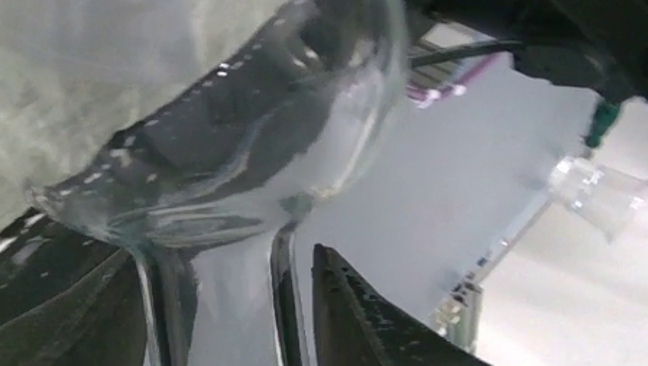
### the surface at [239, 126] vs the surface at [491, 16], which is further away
surface at [491, 16]

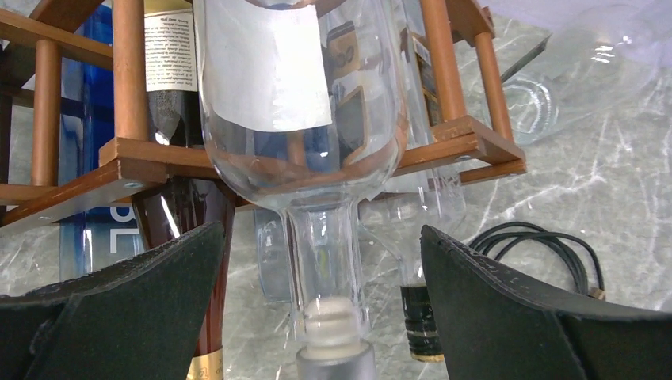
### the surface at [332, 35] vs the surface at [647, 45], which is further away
surface at [647, 45]

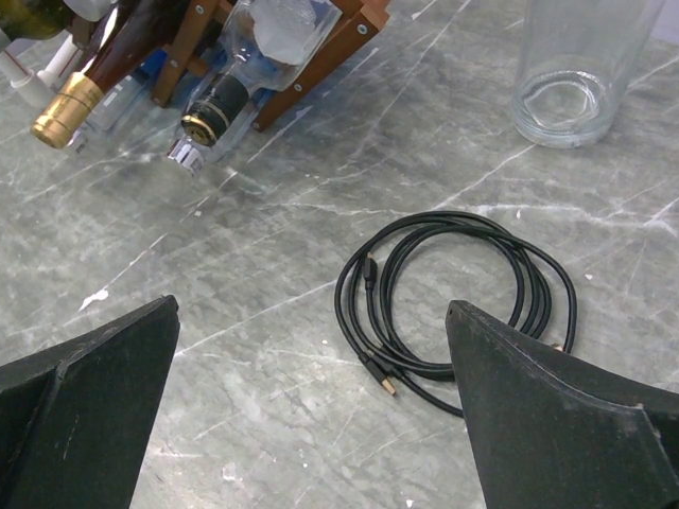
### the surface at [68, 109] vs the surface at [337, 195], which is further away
surface at [337, 195]

